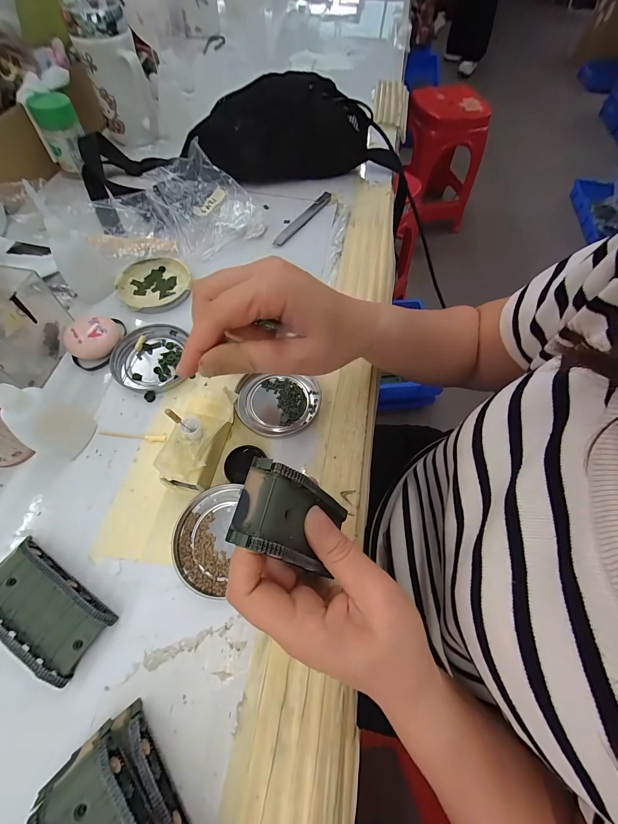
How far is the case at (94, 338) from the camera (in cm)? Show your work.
Edge pixels: (63, 336), (123, 336)
True span ~ 6.0 cm
Apparent span = 123 - 63 = 60 px
Focal length ~ 320 px
Distance from the camera = focal length * true span / apparent span = 320 * 6.0 / 60 = 32.0 cm
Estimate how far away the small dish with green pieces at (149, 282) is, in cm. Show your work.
Edge pixels: (116, 285), (191, 285)
True span ~ 8.5 cm
Apparent span = 191 - 116 = 75 px
Distance from the camera = focal length * true span / apparent span = 320 * 8.5 / 75 = 36.3 cm
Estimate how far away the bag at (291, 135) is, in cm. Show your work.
Edge pixels: (187, 136), (373, 120)
True span ~ 26.9 cm
Apparent span = sqrt((373 - 187)**2 + (136 - 120)**2) = 187 px
Distance from the camera = focal length * true span / apparent span = 320 * 26.9 / 187 = 46.0 cm
